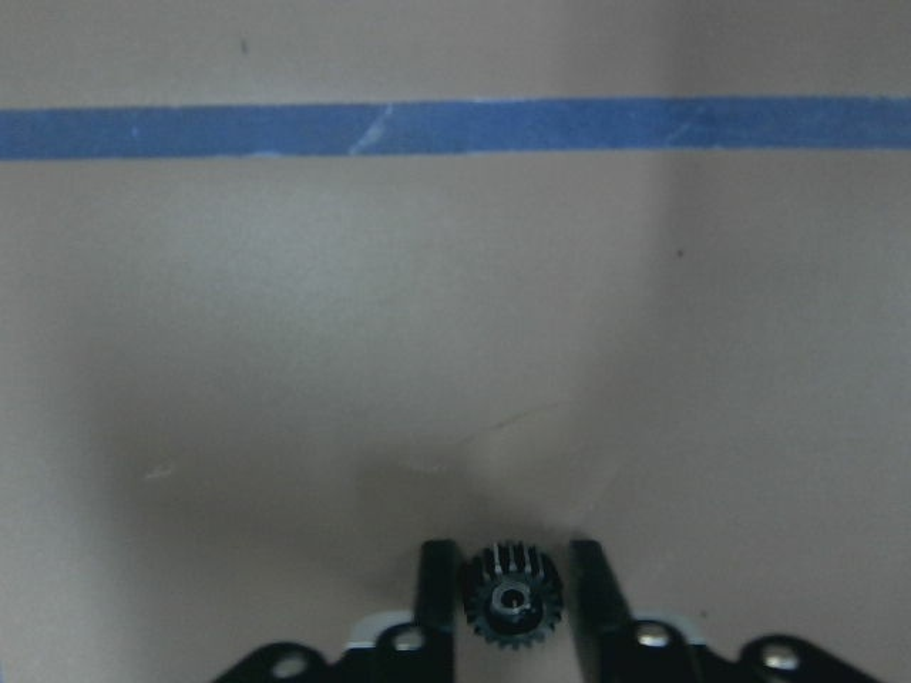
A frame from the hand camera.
Any idea how wide the small dark toothed bearing gear is (centimetres)? Round it.
=> 2 centimeters.
Estimate how far from the lens the small dark toothed bearing gear is. I need it in centimetres. Round it.
=> 15 centimeters.
